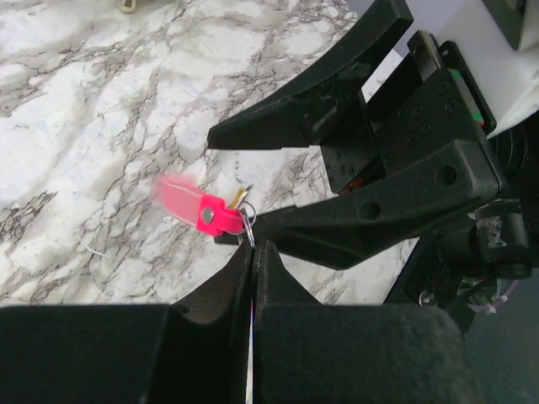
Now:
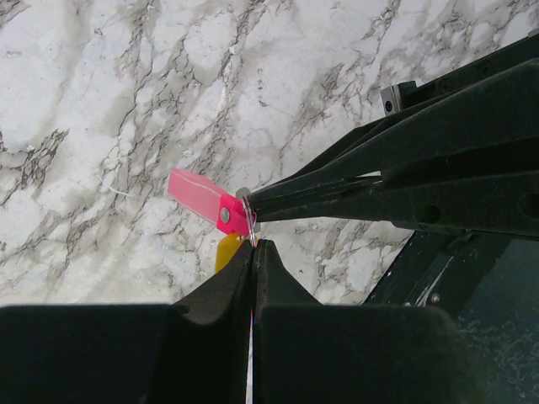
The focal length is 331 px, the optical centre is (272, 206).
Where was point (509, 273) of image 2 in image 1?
[479, 349]
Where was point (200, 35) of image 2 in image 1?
[188, 124]
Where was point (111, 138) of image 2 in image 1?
[96, 201]
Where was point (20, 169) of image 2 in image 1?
[1, 225]
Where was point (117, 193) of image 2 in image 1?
[93, 253]
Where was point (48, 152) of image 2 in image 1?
[32, 211]
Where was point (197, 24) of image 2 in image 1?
[186, 116]
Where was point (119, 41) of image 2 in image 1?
[117, 123]
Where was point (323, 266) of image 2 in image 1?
hidden
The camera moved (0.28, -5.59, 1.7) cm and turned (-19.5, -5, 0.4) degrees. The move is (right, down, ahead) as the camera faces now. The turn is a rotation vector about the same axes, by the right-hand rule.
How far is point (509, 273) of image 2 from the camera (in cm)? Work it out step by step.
In image 1: (479, 349)
Lens distortion: small
Without the rotation = (479, 349) rotated by (19.5, 5, -0.4) degrees = (503, 231)
Disparity in y = 231 − 273 = -42 px
Pixels from centre = 231 − 206 = 25 px
Depth = (focal length × move down − pixels from centre × move ahead) ÷ disparity = (331 × (-5.59) − 25 × 1.7) ÷ (-42) = (-1850.29 − 42.5) ÷ (-42) = -1892.79 ÷ (-42) = 45.1 cm
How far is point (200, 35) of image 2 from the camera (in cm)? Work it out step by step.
In image 1: (188, 124)
Lens distortion: small
Without the rotation = (188, 124) rotated by (19.5, 5, -0.4) degrees = (206, -8)
Disparity in y = -8 − 35 = -43 px
Pixels from centre = -8 − 206 = -214 px
Depth = (focal length × move down − pixels from centre × move ahead) ÷ disparity = (331 × (-5.59) − (-214) × 1.7) ÷ (-43) = (-1850.29 − (-363.8)) ÷ (-43) = -1486.49 ÷ (-43) = 34.6 cm
